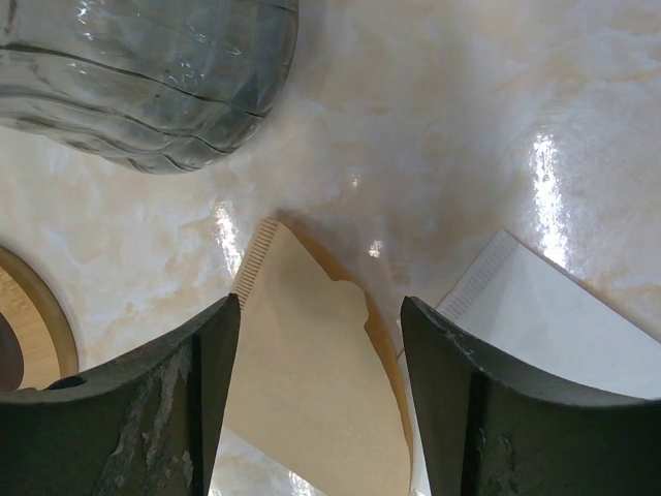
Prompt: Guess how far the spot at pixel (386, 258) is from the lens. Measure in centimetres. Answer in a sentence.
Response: Measured from the camera, the spot at pixel (386, 258) is 15.7 cm away.

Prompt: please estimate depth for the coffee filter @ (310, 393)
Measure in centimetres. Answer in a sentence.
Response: The coffee filter @ (310, 393) appears at a camera distance of 18.4 cm.

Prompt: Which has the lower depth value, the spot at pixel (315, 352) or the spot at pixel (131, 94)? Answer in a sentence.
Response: Comparing the spot at pixel (315, 352) with the spot at pixel (131, 94), the nearer to the camera is the spot at pixel (131, 94).

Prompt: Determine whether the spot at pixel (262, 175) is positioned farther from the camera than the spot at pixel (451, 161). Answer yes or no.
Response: yes

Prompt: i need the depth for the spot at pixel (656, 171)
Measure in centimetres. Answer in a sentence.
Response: In this image, the depth of the spot at pixel (656, 171) is roughly 12.4 cm.

